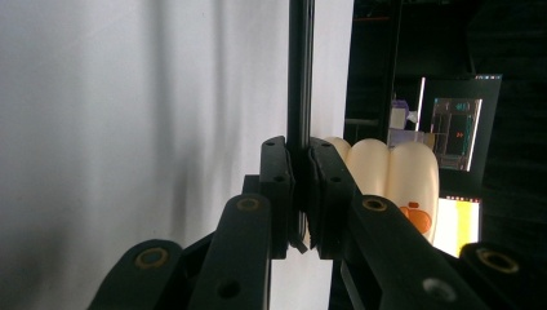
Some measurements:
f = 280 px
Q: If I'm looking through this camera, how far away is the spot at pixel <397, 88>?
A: Along the camera's viewing axis, the spot at pixel <397, 88> is 136.8 centimeters out.
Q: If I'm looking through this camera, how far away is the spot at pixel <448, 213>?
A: Along the camera's viewing axis, the spot at pixel <448, 213> is 144.0 centimeters out.
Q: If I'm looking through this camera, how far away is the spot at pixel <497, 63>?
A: Along the camera's viewing axis, the spot at pixel <497, 63> is 147.8 centimeters out.
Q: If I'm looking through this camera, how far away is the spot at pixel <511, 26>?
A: Along the camera's viewing axis, the spot at pixel <511, 26> is 146.2 centimeters out.
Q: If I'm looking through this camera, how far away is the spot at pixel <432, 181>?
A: Along the camera's viewing axis, the spot at pixel <432, 181> is 19.2 centimeters out.
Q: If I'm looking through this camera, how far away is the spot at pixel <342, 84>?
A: Along the camera's viewing axis, the spot at pixel <342, 84> is 37.9 centimeters out.
